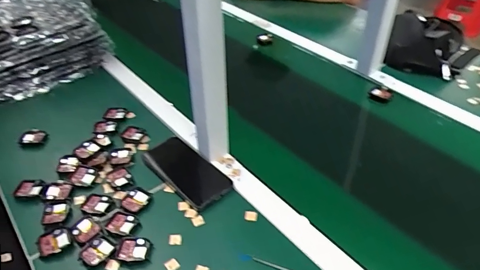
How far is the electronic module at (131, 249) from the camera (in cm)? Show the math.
Edge pixels: (117, 250), (149, 250)
Physical span ≈ 4.5 cm
Span in the image = 149 − 117 = 32 px
Focal length ≈ 370 px
Distance from the camera = focal length × physical span / span in the image = 370 × 4.5 / 32 = 52.0 cm
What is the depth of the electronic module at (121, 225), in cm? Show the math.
Edge pixels: (129, 213), (113, 234)
Physical span ≈ 3.8 cm
Span in the image = √((129 − 113)² + (234 − 213)²) = 26 px
Distance from the camera = focal length × physical span / span in the image = 370 × 3.8 / 26 = 54.1 cm
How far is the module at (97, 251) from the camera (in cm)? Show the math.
Edge pixels: (84, 263), (108, 239)
Physical span ≈ 4.8 cm
Span in the image = √((108 − 84)² + (263 − 239)²) = 34 px
Distance from the camera = focal length × physical span / span in the image = 370 × 4.8 / 34 = 52.2 cm
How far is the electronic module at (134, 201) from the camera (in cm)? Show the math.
Edge pixels: (142, 189), (129, 212)
Physical span ≈ 4.2 cm
Span in the image = √((142 − 129)² + (212 − 189)²) = 26 px
Distance from the camera = focal length × physical span / span in the image = 370 × 4.2 / 26 = 59.8 cm
